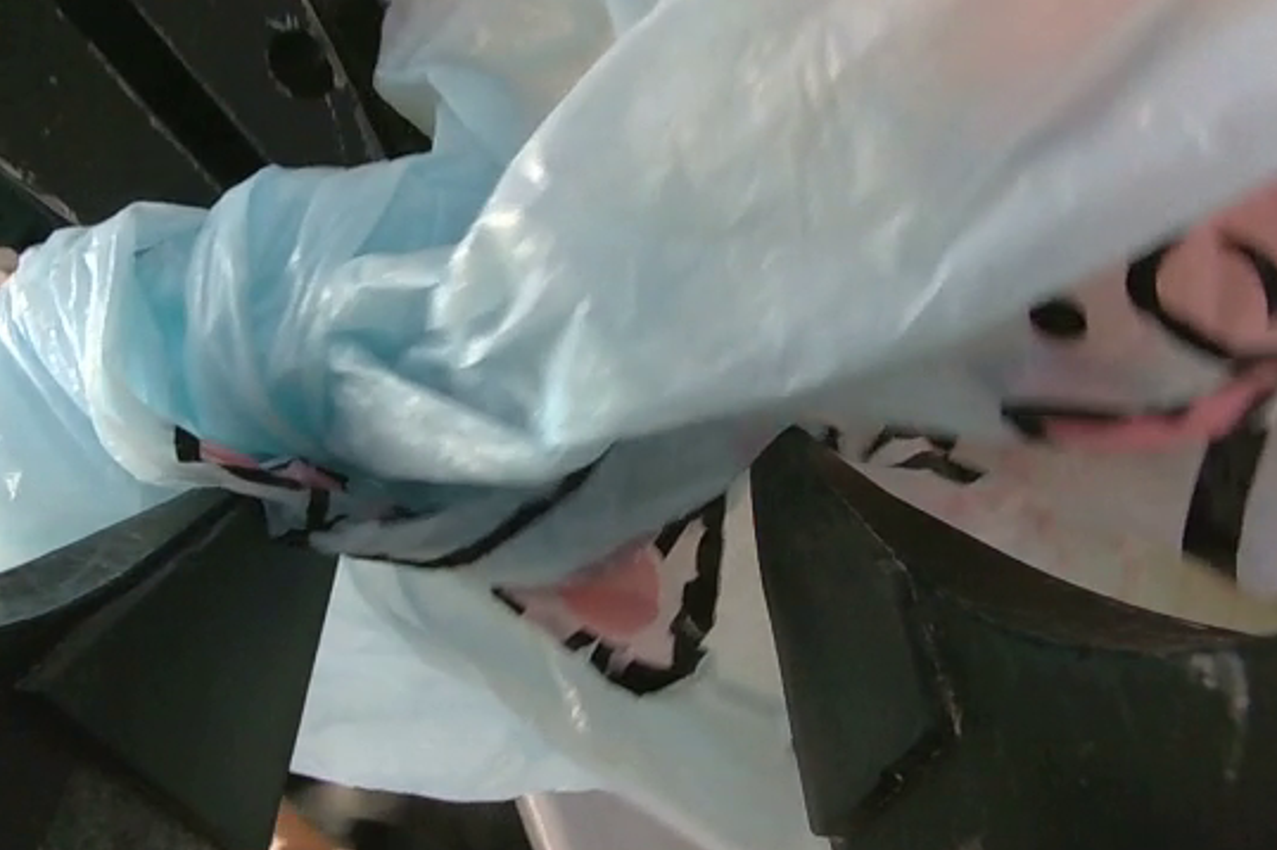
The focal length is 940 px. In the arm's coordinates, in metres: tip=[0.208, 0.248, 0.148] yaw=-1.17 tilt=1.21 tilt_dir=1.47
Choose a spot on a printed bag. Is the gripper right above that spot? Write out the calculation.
Printed bag: pixel (751, 181)
Going straight down, the gripper lands at: (547, 431)
Error right in the picture ≈ 0.044 m
Error up in the picture ≈ 0.051 m
Picture right, in the arm's axes = (cos(yaw), sin(yaw)) = (cos(-1.17), sin(-1.17)) = (0.390, -0.921)
Picture up, in the arm's axes = (-sin(yaw), cos(yaw)) = (0.921, 0.390)
Move = error right × picture right + error up × picture up = 0.044 × (0.390, -0.921) + 0.051 × (0.921, 0.390) = (0.064, -0.021) m
Target = tip + move = (0.208, 0.248) + (0.064, -0.021) = (0.272, 0.227) m
Distance to move = √(0.064² + (-0.021)²) = 0.067 m
Lined up (within 0.02 m)? 0.067 ≥ 0.02, so no
